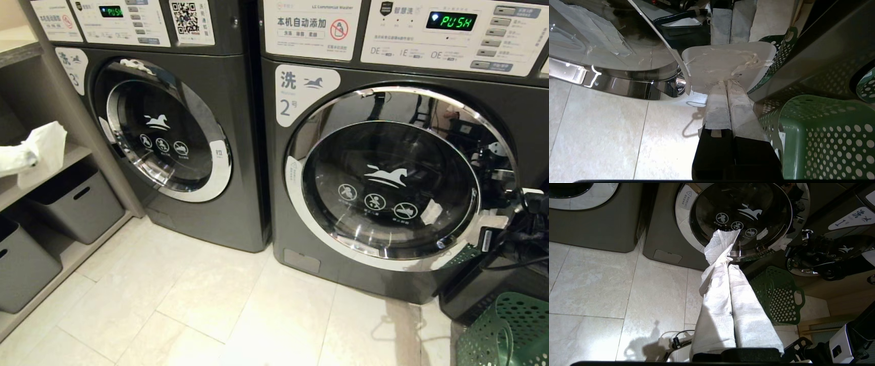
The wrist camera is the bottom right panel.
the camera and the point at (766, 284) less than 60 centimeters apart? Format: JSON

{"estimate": false}

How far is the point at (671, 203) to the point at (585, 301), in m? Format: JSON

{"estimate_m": 0.688}

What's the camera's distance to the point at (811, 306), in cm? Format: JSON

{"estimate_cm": 169.2}

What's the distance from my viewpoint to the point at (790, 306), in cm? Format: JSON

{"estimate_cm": 118.0}

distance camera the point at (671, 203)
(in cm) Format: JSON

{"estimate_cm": 69.2}

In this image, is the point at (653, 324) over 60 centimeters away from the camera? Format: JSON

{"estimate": true}

